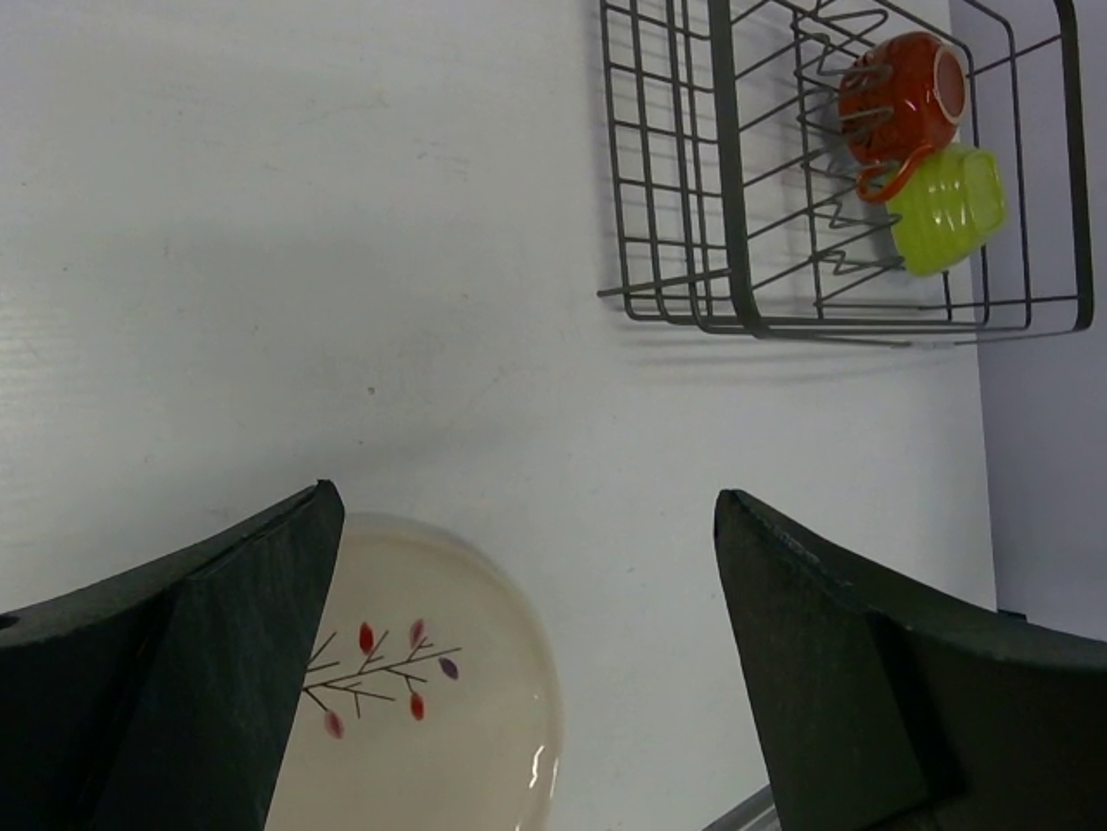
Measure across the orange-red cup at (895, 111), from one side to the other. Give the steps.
Physical size ≈ 7.8 cm
Edges: (853, 67), (934, 152)
Size in the image = sqrt((934 - 853)^2 + (152 - 67)^2) = 117 px
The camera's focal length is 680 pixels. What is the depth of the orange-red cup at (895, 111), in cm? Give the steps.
Depth = focal length * physical size / size in the image = 680 * 7.8 / 117 = 45.3 cm
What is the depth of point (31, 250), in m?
0.22
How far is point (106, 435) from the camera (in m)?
0.23
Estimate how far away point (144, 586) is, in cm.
9.0
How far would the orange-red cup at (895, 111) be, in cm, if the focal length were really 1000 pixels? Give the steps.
Depth = focal length * physical size / size in the image = 1000 * 7.8 / 117 = 66.7 cm
